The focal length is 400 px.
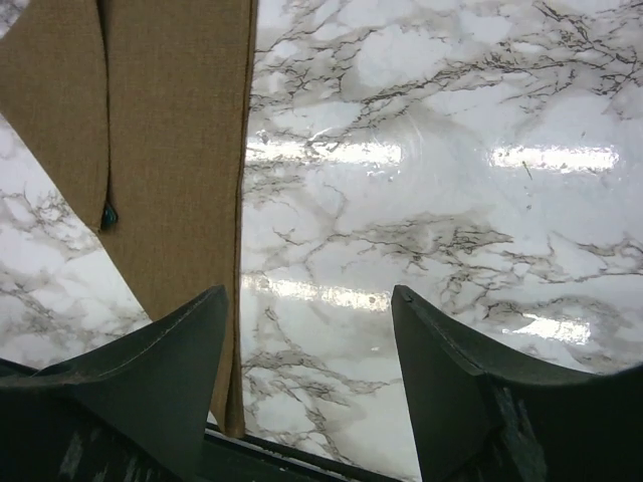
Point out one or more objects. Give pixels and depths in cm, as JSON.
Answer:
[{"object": "spoon", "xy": [108, 215], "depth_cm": 39.8}]

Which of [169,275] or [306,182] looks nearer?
[306,182]

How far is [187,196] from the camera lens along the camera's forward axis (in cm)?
36.4

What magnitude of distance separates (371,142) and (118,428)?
0.265 metres

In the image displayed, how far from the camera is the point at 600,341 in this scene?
0.261 meters

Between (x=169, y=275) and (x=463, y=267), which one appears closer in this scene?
(x=463, y=267)

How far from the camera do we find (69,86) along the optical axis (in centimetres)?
39.5

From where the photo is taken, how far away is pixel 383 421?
1.061 ft

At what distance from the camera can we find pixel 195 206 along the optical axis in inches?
14.24

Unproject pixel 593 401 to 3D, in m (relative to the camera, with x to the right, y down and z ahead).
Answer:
(0.030, 0.018, 0.044)

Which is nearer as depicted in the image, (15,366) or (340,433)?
(340,433)

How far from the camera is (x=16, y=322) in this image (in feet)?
1.576

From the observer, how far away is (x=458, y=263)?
0.288 metres

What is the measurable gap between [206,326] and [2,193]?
49.0cm

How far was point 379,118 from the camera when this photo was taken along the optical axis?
0.970 ft

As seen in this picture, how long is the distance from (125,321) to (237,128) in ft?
0.788

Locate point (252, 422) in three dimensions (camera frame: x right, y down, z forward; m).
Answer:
(-0.068, 0.169, 0.370)

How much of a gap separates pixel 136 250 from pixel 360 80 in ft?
0.882
